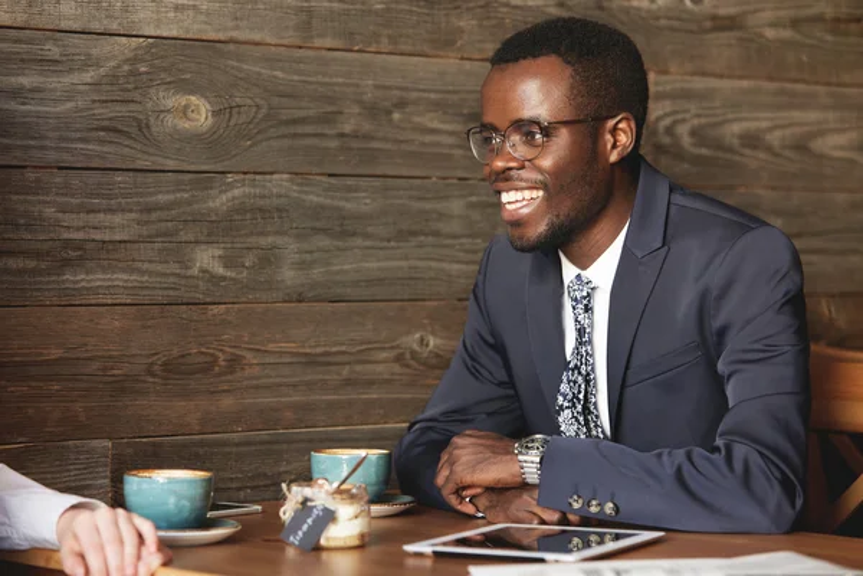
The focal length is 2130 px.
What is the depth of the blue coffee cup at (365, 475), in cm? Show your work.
Edge pixels: (310, 474), (391, 474)
Actual span ≈ 9.6 cm
Span in pixels = 391 - 310 = 81 px
Depth = focal length * actual span / span in pixels = 2130 * 9.6 / 81 = 252.4 cm
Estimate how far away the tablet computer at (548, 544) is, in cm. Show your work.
Edge pixels: (403, 549), (663, 532)
Actual span ≈ 28.3 cm
Span in pixels = sqrt((663 - 403)^2 + (549 - 532)^2) = 261 px
Depth = focal length * actual span / span in pixels = 2130 * 28.3 / 261 = 231.0 cm
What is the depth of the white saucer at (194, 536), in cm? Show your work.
Edge pixels: (162, 542), (240, 523)
Actual span ≈ 8.9 cm
Span in pixels = sqrt((240 - 162)^2 + (542 - 523)^2) = 80 px
Depth = focal length * actual span / span in pixels = 2130 * 8.9 / 80 = 237.0 cm
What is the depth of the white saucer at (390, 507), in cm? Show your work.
Edge pixels: (369, 508), (415, 500)
Actual span ≈ 5.7 cm
Span in pixels = sqrt((415 - 369)^2 + (508 - 500)^2) = 47 px
Depth = focal length * actual span / span in pixels = 2130 * 5.7 / 47 = 258.3 cm
